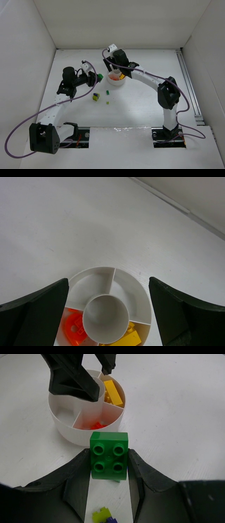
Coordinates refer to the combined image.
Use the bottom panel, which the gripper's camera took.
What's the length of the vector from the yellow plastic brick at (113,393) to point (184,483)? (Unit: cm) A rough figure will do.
31 cm
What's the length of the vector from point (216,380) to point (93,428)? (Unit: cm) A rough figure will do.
45 cm
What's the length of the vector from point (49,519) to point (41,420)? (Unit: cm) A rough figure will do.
36 cm
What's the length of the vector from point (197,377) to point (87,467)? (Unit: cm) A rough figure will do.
54 cm
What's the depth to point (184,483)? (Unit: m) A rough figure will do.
0.03 m
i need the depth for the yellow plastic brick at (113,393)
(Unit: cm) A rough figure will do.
33 cm
